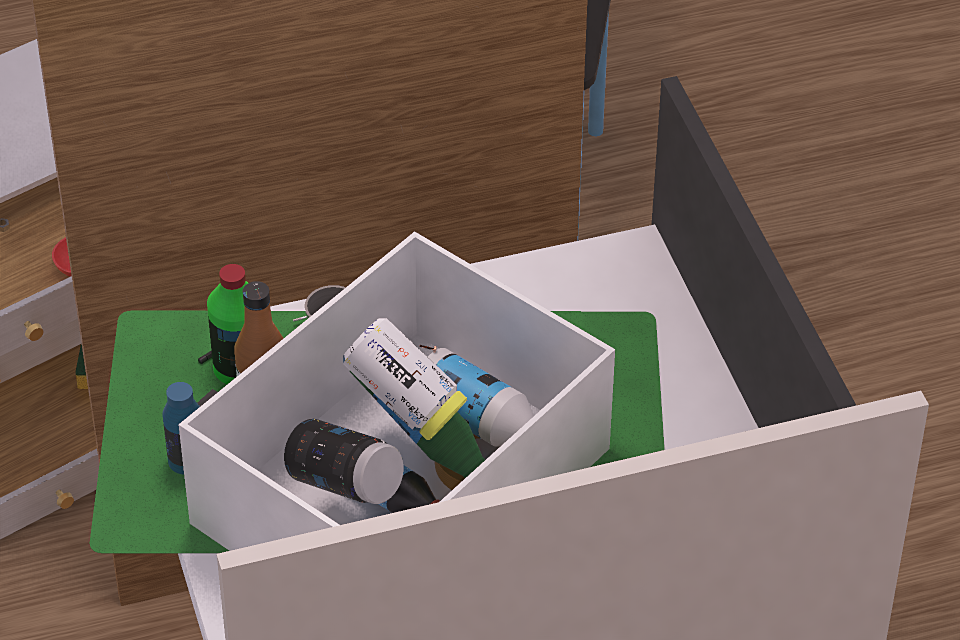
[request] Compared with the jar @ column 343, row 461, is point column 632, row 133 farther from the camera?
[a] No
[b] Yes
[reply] b
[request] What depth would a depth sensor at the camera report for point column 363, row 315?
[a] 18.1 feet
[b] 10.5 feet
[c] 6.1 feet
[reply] b
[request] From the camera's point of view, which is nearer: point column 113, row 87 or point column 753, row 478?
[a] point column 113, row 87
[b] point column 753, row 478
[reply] b
